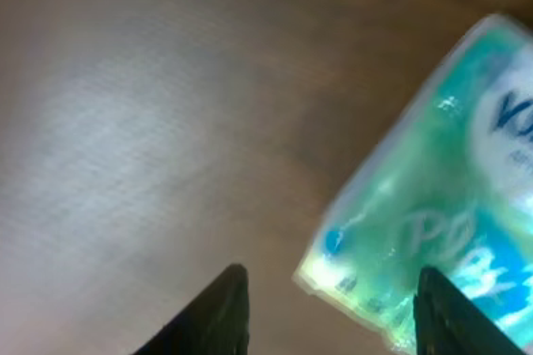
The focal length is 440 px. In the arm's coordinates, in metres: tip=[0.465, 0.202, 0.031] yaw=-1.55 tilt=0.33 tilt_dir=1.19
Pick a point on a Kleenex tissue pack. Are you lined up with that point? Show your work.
Kleenex tissue pack: pixel (518, 203)
Spot straight below the gripper: (353, 239)
Gap right in the image ≈ 0.038 m
Gap up in the image ≈ 0.015 m
Image right, in the arm's axes = (cos(yaw), sin(yaw)) = (cos(-1.55), sin(-1.55)) = (0.021, -1.000)
Image up, in the arm's axes = (-sin(yaw), cos(yaw)) = (1.000, 0.021)
Move = gap right × image right + gap up × image up = 0.038 × (0.021, -1.000) + 0.015 × (1.000, 0.021) = (0.016, -0.038) m
Goal = tip + move = (0.465, 0.202) + (0.016, -0.038) = (0.481, 0.164) m
Length of the move = √(0.016² + (-0.038)²) = 0.041 m
Lined up (within 0.02 m)? 0.041 ≥ 0.02, so no
